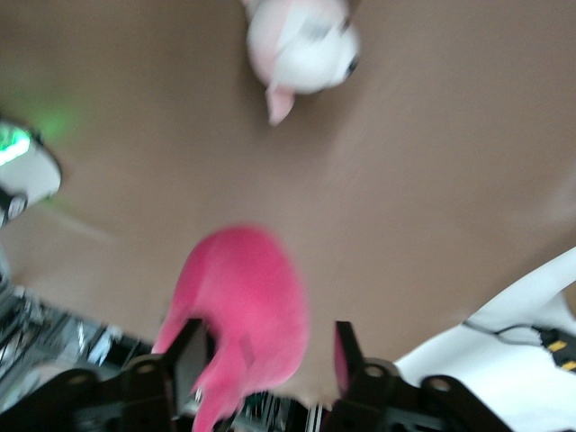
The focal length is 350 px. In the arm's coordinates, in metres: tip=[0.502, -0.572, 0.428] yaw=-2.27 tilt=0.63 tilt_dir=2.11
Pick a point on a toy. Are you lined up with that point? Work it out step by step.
Toy: pixel (247, 301)
Going straight down, the gripper lands at: (275, 329)
Error right in the picture ≈ -0.015 m
Error up in the picture ≈ 0.011 m
Picture right, in the arm's axes = (cos(yaw), sin(yaw)) = (cos(-2.27), sin(-2.27)) = (-0.644, -0.765)
Picture up, in the arm's axes = (-sin(yaw), cos(yaw)) = (0.765, -0.644)
Move = error right × picture right + error up × picture up = -0.015 × (-0.644, -0.765) + 0.011 × (0.765, -0.644) = (0.018, 0.004) m
Goal = tip + move = (0.502, -0.572) + (0.018, 0.004) = (0.520, -0.568) m
Distance to move = √(0.018² + 0.004²) = 0.018 m
Lined up (within 0.02 m)? 0.018 < 0.02, so yes
